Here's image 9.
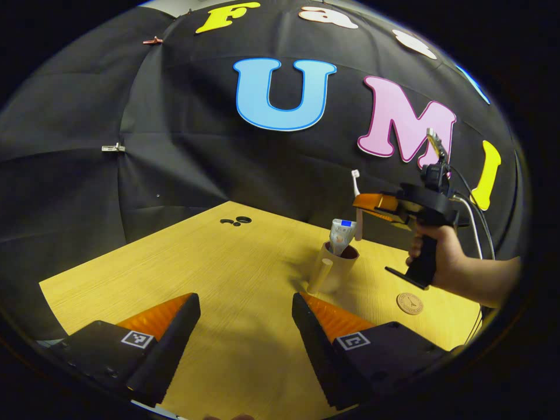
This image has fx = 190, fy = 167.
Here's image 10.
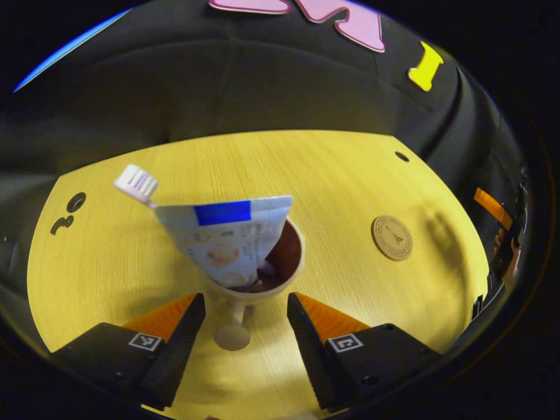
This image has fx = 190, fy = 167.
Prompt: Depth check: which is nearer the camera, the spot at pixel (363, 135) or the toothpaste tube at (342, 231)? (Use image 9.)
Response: toothpaste tube at (342, 231)

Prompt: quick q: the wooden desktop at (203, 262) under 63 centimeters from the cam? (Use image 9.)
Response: Yep

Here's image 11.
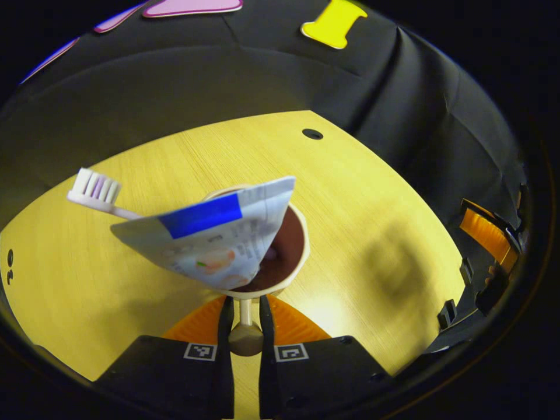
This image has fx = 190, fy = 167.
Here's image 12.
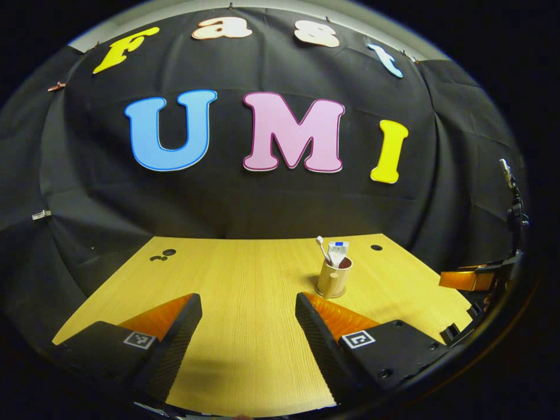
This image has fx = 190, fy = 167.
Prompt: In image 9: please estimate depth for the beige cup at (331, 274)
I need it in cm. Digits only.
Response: 32.4

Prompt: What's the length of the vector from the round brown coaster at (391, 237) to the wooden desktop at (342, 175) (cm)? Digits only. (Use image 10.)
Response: 16.2

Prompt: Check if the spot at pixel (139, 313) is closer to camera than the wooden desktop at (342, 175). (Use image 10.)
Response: Yep

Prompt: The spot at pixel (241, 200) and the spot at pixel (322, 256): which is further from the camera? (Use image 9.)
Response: spot at pixel (241, 200)

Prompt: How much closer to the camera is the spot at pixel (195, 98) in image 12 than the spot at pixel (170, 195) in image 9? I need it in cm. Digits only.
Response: 20.6

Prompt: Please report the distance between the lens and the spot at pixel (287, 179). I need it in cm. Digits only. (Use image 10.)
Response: 31.0

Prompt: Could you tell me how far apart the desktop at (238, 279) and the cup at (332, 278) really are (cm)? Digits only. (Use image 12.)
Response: 26.4

